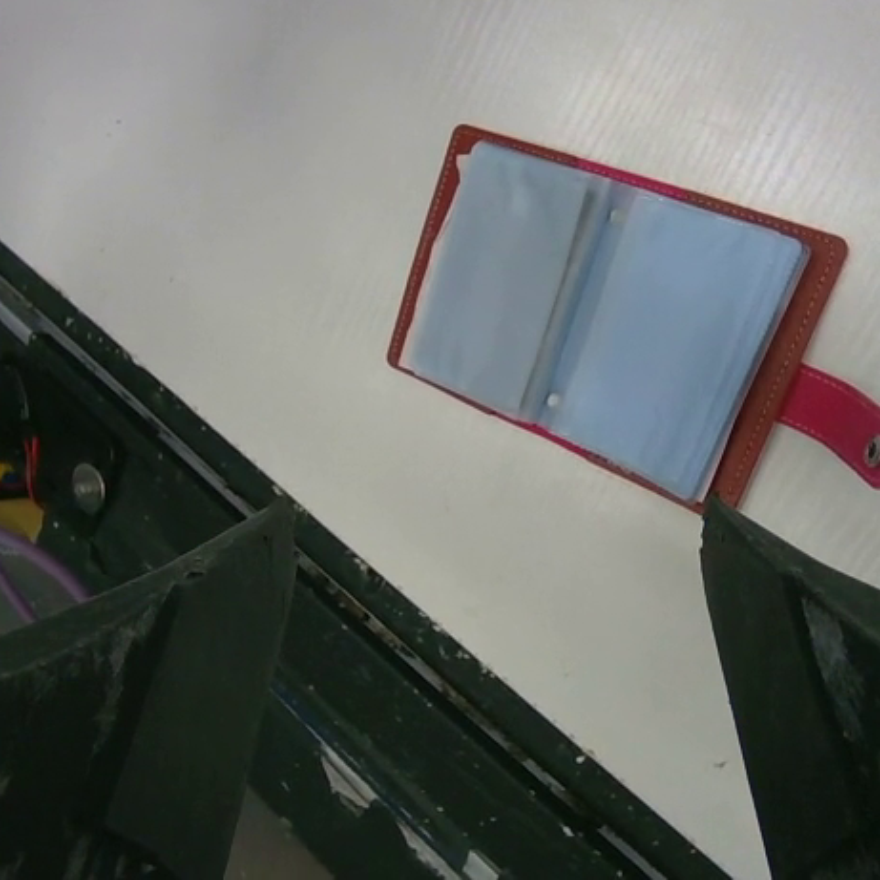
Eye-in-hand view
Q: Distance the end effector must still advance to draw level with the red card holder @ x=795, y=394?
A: 3.5 in
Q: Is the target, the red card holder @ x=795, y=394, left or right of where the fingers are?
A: right
